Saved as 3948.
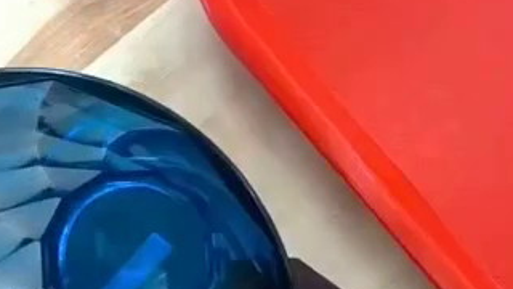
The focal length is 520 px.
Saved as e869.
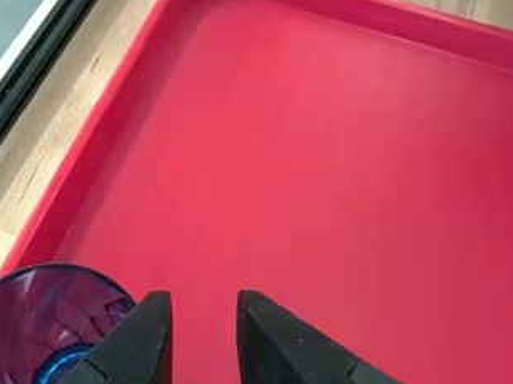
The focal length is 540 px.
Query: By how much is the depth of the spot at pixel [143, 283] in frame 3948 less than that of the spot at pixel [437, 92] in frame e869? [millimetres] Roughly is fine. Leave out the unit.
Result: 358
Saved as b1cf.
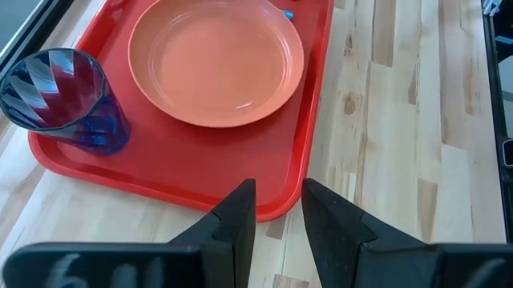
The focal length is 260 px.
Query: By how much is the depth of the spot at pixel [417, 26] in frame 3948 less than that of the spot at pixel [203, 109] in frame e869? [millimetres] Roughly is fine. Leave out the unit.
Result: 225
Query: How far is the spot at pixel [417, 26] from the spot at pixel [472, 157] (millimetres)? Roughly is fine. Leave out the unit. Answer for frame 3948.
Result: 54
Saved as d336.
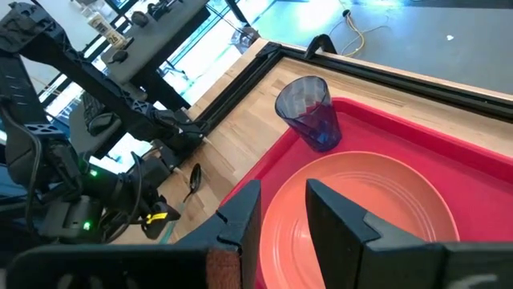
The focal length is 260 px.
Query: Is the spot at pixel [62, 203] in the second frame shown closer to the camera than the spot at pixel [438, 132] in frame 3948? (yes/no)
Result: no
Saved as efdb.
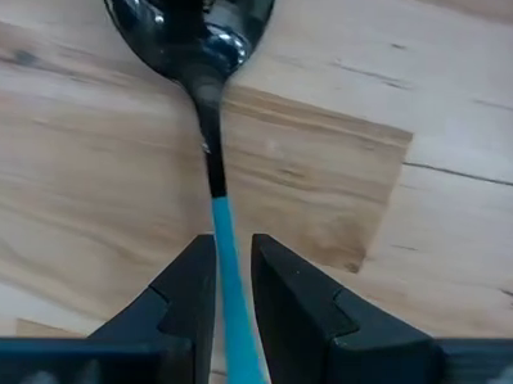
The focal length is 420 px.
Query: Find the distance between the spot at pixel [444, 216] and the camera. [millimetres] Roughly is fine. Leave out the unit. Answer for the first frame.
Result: 199
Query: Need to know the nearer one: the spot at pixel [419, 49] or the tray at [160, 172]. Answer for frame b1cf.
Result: tray at [160, 172]
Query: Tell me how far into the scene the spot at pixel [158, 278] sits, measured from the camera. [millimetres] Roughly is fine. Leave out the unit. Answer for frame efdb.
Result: 77
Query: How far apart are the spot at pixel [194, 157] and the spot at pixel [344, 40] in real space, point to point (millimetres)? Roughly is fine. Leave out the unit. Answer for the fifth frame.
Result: 49
